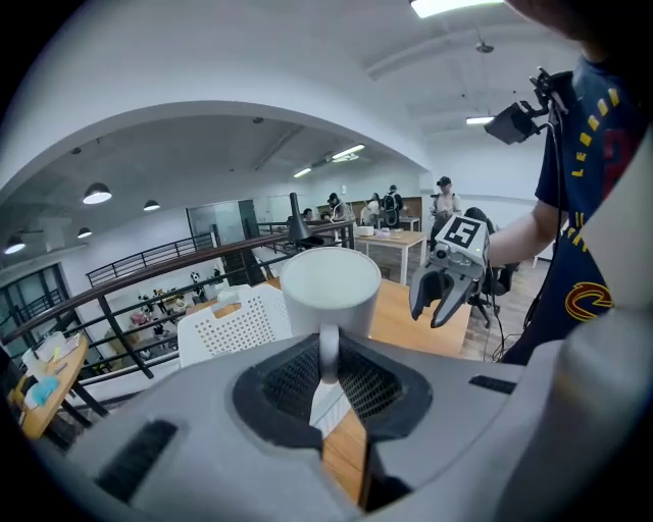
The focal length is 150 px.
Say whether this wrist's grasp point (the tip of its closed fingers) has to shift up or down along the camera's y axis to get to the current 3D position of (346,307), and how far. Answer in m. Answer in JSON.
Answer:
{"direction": "up", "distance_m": 0.021}

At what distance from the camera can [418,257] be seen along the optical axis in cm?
312.1

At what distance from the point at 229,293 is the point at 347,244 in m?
1.579

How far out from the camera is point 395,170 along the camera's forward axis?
4079mm

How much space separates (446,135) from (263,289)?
5.208 metres

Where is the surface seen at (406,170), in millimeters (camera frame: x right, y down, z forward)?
(2379, -2576, 3860)

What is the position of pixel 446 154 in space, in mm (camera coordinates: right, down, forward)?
(3141, -2707, 2930)

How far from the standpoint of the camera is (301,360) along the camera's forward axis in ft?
0.256

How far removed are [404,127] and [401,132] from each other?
0.273m

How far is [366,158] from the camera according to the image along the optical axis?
13.909 feet

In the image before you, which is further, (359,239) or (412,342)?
(359,239)

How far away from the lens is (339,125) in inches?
55.65

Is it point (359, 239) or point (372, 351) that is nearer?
point (372, 351)

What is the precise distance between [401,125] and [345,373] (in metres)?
3.814

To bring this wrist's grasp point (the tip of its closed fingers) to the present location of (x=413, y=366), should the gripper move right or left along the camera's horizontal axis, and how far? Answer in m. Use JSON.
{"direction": "right", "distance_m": 0.033}

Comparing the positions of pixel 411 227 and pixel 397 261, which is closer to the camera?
pixel 397 261

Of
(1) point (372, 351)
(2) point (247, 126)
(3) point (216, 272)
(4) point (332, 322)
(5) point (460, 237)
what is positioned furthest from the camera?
(3) point (216, 272)

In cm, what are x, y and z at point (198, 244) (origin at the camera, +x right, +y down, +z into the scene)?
(-469.0, -52.3, 474.0)

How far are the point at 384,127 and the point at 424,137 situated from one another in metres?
2.462

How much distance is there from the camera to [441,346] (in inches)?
14.67

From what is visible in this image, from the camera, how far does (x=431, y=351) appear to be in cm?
36.8

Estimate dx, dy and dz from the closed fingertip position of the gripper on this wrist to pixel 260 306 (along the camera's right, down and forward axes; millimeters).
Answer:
(-192, 84, 299)

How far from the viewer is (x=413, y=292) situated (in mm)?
253

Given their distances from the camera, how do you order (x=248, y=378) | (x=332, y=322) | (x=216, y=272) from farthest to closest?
(x=216, y=272) → (x=332, y=322) → (x=248, y=378)

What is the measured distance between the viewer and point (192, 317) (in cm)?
27.7

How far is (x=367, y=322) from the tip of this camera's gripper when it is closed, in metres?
0.026

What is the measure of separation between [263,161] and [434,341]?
19.859ft
